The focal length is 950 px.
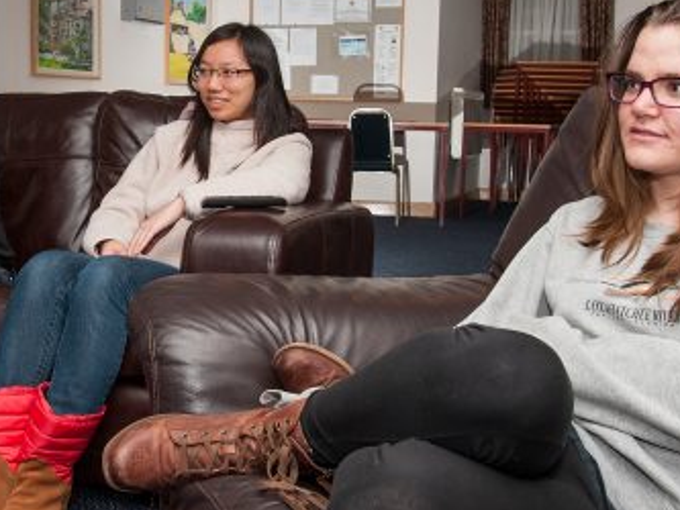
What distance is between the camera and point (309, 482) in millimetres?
1279

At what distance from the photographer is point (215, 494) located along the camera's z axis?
1.22m

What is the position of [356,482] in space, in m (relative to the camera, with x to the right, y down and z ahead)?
(0.01, 0.23, 1.01)

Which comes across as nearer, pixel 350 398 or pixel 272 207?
pixel 350 398

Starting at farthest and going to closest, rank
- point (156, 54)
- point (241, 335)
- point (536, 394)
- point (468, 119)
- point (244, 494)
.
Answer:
point (468, 119) > point (156, 54) > point (241, 335) > point (244, 494) > point (536, 394)

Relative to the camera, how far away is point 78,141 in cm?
261

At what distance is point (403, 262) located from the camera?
18.5ft

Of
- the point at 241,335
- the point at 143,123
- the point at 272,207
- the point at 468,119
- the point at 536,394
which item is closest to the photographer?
the point at 536,394

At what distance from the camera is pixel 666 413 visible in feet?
3.71

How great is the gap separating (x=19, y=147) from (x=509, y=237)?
1473 mm

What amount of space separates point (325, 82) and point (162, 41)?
1.80 meters

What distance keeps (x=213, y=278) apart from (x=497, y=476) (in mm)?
734

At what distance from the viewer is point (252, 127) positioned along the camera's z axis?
7.93 feet

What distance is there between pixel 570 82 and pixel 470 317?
7150 mm

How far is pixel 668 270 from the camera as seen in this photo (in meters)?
1.25

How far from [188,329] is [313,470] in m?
0.35

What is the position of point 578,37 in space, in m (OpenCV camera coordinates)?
(2.40, -2.23, 10.00)

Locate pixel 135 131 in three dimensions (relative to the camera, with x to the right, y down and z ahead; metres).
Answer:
(-0.58, -0.35, 2.64)

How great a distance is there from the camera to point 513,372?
3.36 feet

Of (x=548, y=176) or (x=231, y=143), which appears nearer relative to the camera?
(x=548, y=176)

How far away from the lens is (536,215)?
5.70 feet

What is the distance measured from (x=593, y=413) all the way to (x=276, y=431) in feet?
1.27

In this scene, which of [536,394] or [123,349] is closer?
[536,394]
